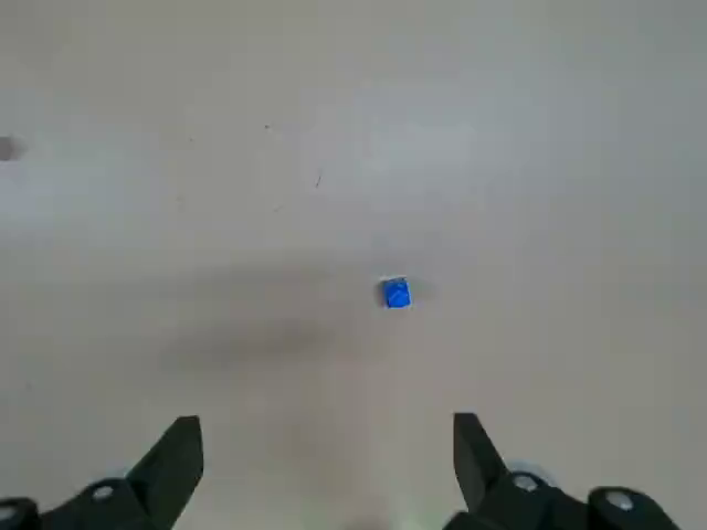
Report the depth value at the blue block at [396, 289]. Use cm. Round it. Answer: 58
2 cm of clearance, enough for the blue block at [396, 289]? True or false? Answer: False
